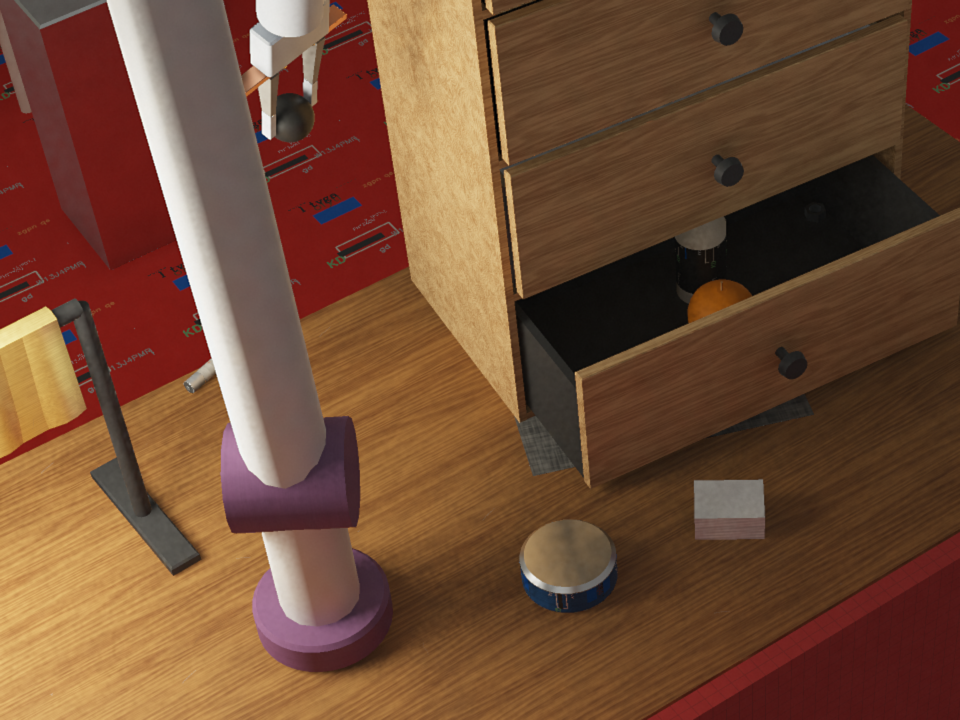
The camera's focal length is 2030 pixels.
- camera-to-surface at (555, 430) distance: 6.2 feet
- camera-to-surface at (153, 255) distance: 11.2 feet
- camera-to-battery near (200, 377) distance: 6.6 feet
